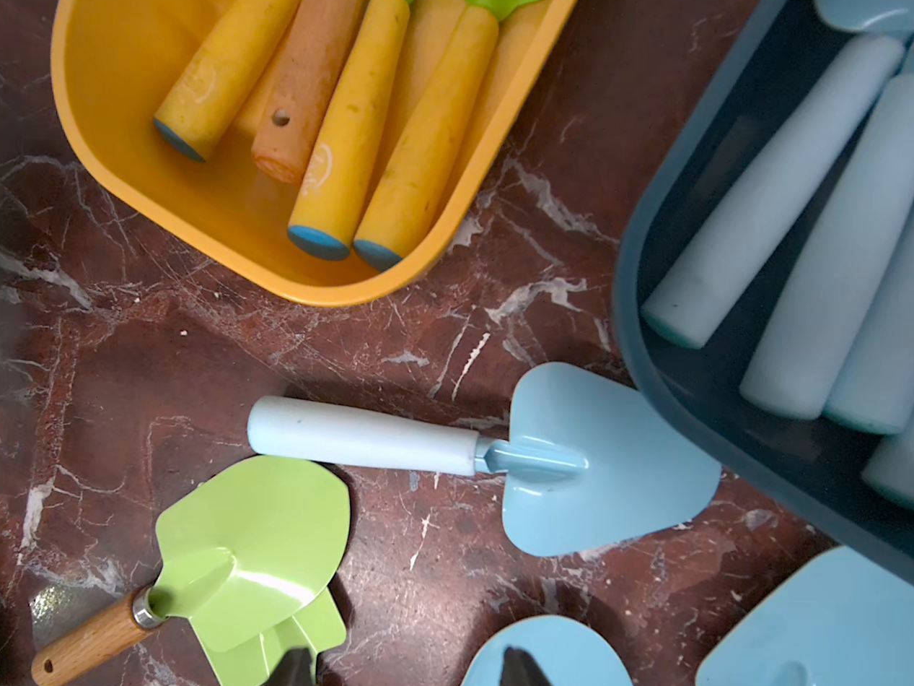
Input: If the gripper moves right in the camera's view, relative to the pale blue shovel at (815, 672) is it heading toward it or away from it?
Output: toward it
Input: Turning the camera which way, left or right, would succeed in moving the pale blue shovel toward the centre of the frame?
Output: right
